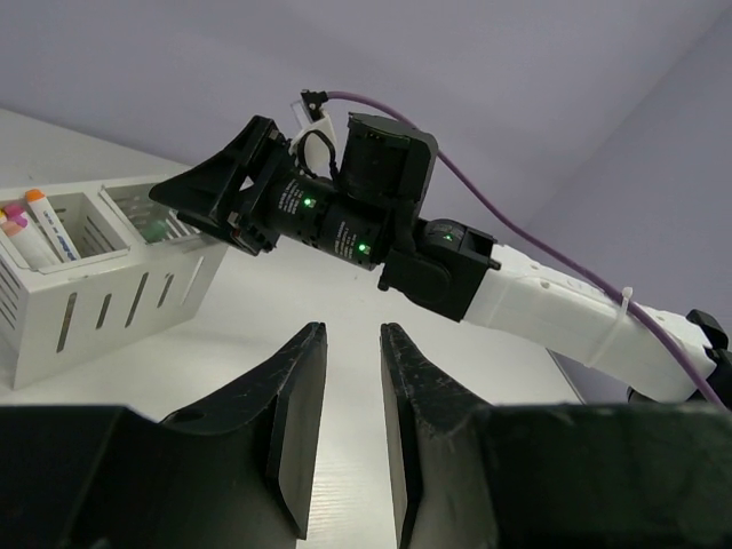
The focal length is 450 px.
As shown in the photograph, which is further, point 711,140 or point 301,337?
point 711,140

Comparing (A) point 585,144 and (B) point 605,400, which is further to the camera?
(A) point 585,144

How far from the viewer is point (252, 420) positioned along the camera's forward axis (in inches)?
2.70

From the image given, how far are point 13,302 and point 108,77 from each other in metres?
0.43

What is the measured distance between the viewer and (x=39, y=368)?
37.3 cm

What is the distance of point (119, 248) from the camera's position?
386 mm

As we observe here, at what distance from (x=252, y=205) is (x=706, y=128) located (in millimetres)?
873

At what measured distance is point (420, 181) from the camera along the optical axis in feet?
1.04

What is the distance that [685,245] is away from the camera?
0.81 metres

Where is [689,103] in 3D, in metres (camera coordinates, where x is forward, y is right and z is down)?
(0.843, 0.609, -0.338)

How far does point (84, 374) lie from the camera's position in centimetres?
41.3

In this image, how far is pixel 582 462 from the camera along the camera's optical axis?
3.1 centimetres

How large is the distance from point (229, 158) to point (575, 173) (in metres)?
0.90

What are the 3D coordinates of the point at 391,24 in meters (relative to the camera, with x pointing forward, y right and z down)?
(0.684, 0.035, -0.395)

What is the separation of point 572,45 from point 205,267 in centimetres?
75.3

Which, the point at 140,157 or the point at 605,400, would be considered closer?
the point at 140,157

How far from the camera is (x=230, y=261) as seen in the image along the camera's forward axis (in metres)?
0.62

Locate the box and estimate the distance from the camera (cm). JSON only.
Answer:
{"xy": [103, 286], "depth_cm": 35.9}
